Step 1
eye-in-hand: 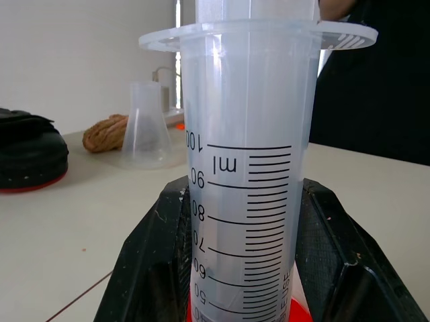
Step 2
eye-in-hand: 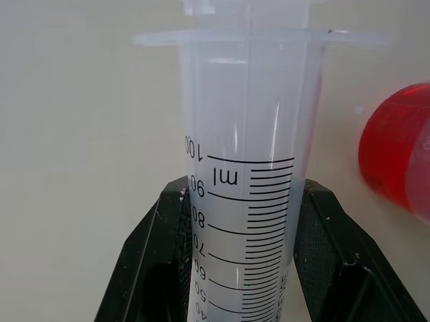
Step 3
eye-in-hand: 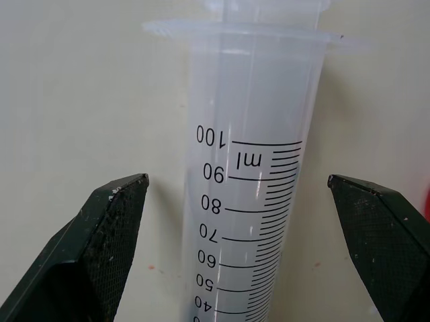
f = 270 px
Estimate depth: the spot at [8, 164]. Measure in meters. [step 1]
About 0.302 metres
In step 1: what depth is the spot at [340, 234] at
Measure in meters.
About 0.061 metres
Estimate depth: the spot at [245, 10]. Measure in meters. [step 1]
About 0.065 metres
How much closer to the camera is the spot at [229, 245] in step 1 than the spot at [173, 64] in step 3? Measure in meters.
0.023 metres
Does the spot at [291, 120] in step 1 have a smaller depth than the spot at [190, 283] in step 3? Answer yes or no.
Yes
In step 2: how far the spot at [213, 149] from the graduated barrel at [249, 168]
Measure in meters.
About 0.011 metres
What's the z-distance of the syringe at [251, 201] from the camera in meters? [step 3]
About 0.078 metres
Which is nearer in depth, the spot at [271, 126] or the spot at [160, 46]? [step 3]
The spot at [271, 126]
